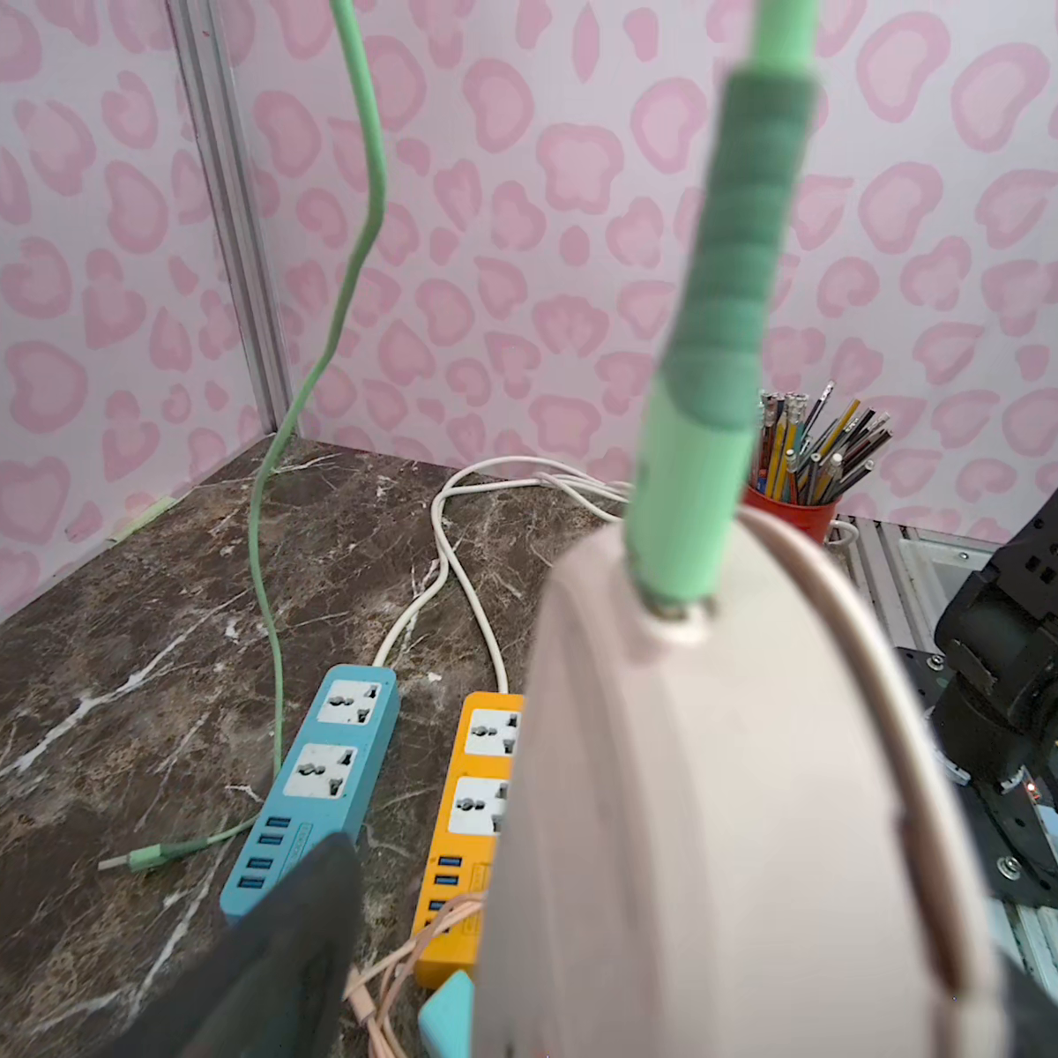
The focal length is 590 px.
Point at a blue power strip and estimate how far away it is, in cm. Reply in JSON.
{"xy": [324, 784], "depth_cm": 35.9}
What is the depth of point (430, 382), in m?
0.748
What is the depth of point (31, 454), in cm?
50.7
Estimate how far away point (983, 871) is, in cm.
38.0
